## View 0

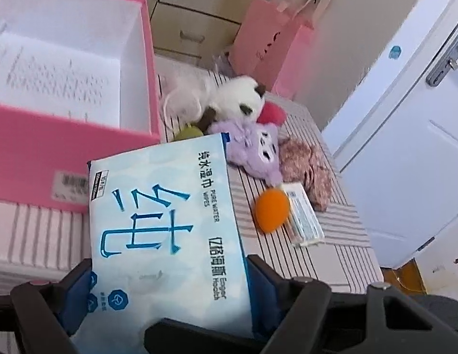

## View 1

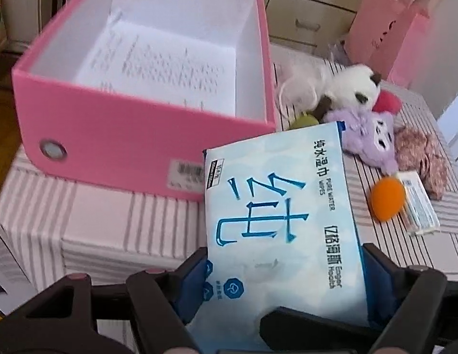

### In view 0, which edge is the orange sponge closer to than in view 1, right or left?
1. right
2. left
2. left

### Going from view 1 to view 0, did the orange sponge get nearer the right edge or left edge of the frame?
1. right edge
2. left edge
2. left edge

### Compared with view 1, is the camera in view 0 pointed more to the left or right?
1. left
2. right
2. right

